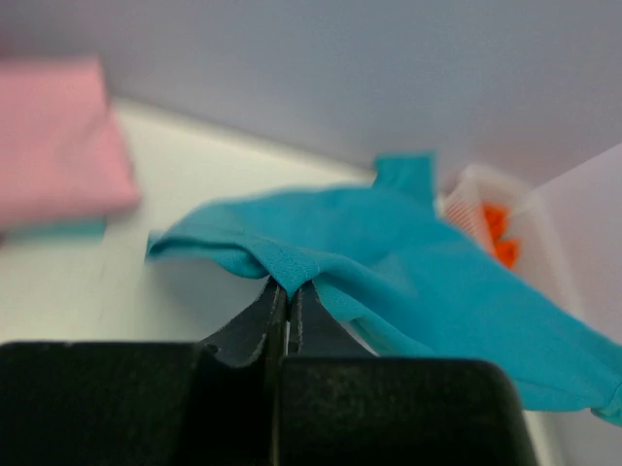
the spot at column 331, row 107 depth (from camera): 0.615m
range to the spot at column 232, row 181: 0.631m
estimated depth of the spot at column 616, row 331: 0.731m
